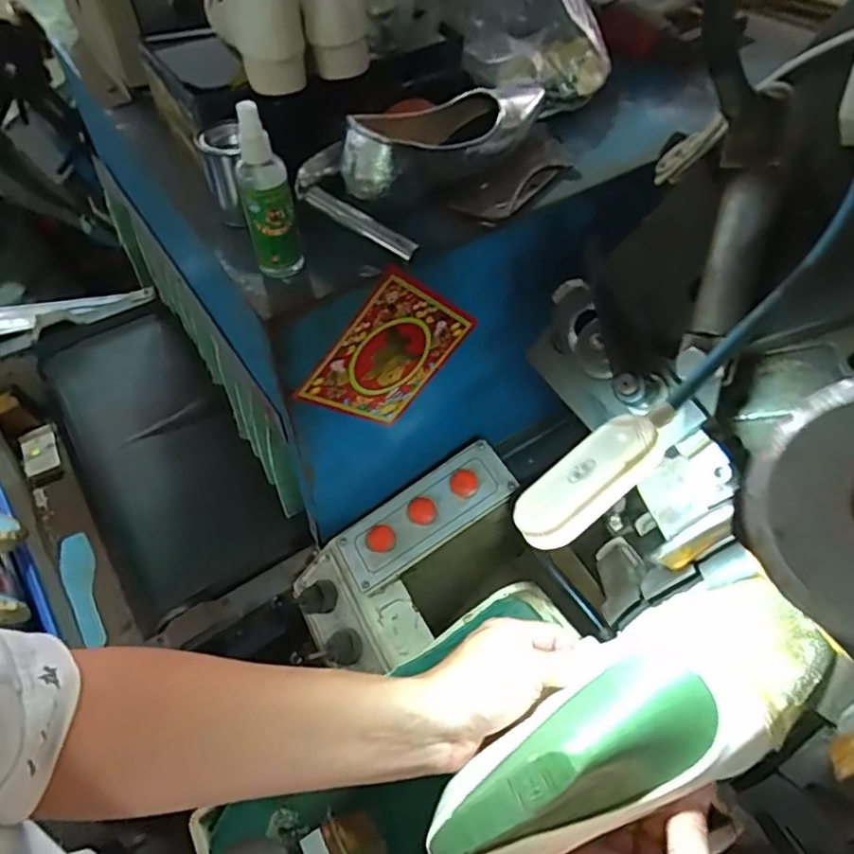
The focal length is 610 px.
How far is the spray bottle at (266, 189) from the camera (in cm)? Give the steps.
Edges: (245, 100), (284, 279)
Actual span ~ 14.9 cm
Apparent span = sqrt((284 - 245)**2 + (279 - 100)**2) = 183 px
Distance = focal length * actual span / apparent span = 610 * 14.9 / 183 = 49.7 cm
